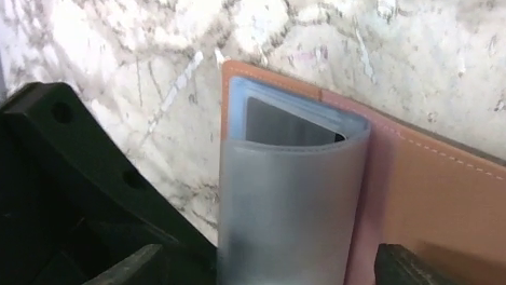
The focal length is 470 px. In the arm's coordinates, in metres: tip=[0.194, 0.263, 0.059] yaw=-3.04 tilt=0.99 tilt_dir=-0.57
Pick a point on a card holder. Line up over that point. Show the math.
Card holder: pixel (317, 165)
Going straight down, the gripper lands at: (302, 241)
Offset right in the image ≈ 0.005 m
Offset up in the image ≈ 0.028 m
Image right, in the arm's axes = (cos(yaw), sin(yaw)) = (cos(-3.04), sin(-3.04)) = (-0.995, -0.101)
Image up, in the arm's axes = (-sin(yaw), cos(yaw)) = (0.101, -0.995)
Move = offset right × image right + offset up × image up = 0.005 × (-0.995, -0.101) + 0.028 × (0.101, -0.995) = (-0.002, -0.028) m
Goal = tip + move = (0.194, 0.263) + (-0.002, -0.028) = (0.192, 0.235) m
Length of the move = √((-0.002)² + (-0.028)²) = 0.028 m
Lined up before the move (within 0.02 m)? 0.028 ≥ 0.02, so no
